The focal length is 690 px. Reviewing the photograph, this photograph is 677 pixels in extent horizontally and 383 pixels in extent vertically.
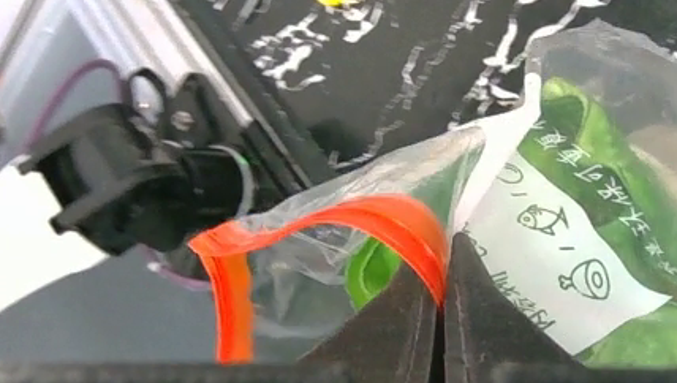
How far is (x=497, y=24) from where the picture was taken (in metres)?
0.41

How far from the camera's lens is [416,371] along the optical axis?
0.08m

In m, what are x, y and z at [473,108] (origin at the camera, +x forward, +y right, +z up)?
(0.426, 0.086, 0.053)

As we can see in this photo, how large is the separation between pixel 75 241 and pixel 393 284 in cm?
36.2

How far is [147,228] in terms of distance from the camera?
0.45 m

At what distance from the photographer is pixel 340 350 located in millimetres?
85

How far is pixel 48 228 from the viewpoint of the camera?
42.7 cm

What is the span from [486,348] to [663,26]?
331 millimetres

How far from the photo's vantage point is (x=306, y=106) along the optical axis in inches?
20.07

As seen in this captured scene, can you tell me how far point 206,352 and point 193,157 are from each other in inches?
7.10

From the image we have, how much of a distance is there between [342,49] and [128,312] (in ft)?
1.03

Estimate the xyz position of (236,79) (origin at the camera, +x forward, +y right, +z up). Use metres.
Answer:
(0.550, -0.077, 0.087)

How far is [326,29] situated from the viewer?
1.625 feet

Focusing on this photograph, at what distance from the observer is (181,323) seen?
1.967 ft

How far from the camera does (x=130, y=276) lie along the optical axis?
638 millimetres

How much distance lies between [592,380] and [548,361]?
0.158 ft

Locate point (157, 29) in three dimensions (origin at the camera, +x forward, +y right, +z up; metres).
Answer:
(0.607, -0.151, 0.138)

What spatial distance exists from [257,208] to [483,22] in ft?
0.70
